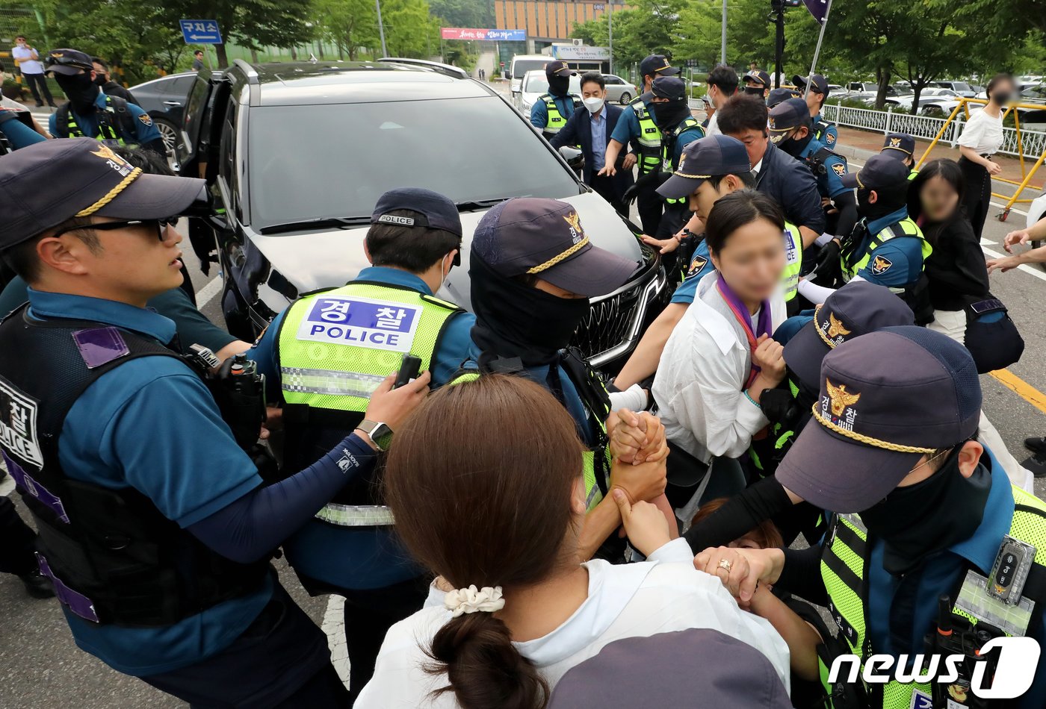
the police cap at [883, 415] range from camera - 93 cm
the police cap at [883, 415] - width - 16 cm
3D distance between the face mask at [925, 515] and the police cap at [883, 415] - 14 cm
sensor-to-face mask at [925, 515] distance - 95 cm
